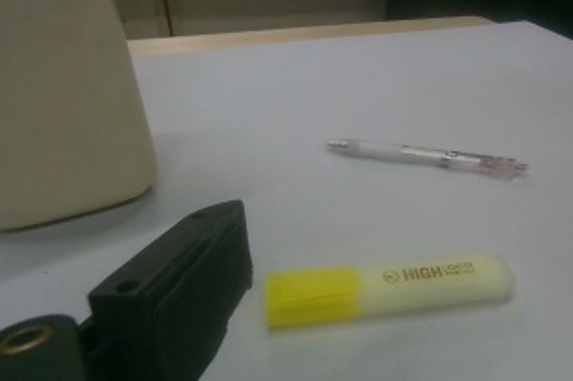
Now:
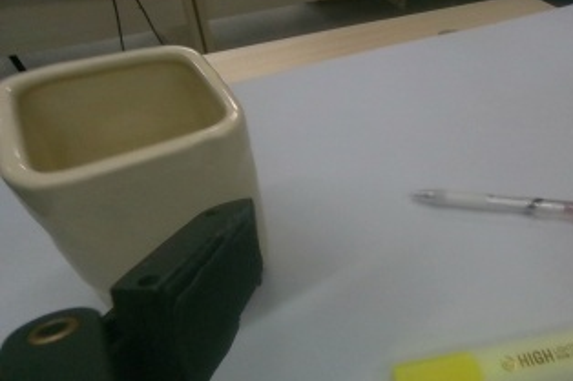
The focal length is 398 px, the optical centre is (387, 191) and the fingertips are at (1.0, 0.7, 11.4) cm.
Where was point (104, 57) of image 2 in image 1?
out of view
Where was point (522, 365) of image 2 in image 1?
[407, 278]
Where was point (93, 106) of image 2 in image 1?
out of view
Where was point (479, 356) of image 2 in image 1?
[360, 268]
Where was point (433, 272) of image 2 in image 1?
[333, 207]
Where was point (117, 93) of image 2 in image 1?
out of view
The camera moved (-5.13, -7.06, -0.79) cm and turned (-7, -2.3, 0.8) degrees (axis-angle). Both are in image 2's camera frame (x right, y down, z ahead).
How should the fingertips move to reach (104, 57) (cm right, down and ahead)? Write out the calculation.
Match in image 1: out of view, so can't triangulate
Estimated depth ≈ 17.9 cm
Right of the camera ≈ -12.9 cm
Down from the camera ≈ -6.1 cm
From the fingertips = (right, down, depth) − fingertips = (-12.9, -6.1, 17.9) − (1.0, 0.7, 11.4) = (-13.9, -6.8, 6.5) cm
Is that point where the fingertips would close? no
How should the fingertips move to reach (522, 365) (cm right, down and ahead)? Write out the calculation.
Match in image 1: (407, 278)
Lens distortion: small
Without the rotation = (407, 278) rotated by (7, 2.3, -0.8) degrees = (423, 228)
Disparity in y = 228 − 365 = -137 px
Pixels from centre = 228 − 191 = 37 px
Depth = (focal length × move down − pixels from centre × move ahead) / disparity = (398 × (-7.06) − 37 × (-0.79)) / (-137) = (-2809.88 − (-29.23)) / (-137) = -2780.65 / (-137) = 20.3 cm
Right of the camera ≈ 7.0 cm
Down from the camera ≈ 9.0 cm
From the fingertips = (right, down, depth) − fingertips = (7.0, 9.0, 20.3) − (1.0, 0.7, 11.4) = (6.0, 8.3, 8.9) cm
Is that point where the fingertips would close? no
